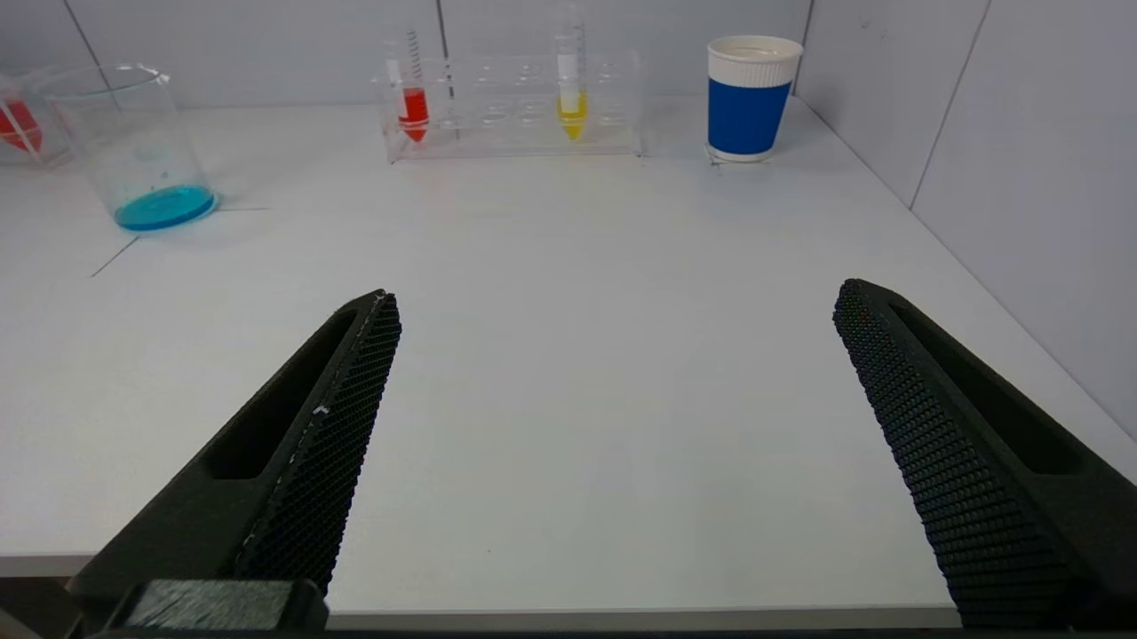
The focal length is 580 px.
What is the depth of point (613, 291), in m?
0.36
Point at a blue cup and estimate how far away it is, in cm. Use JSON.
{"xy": [751, 60], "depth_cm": 45.4}
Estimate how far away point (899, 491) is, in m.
0.24
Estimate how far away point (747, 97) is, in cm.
47.4
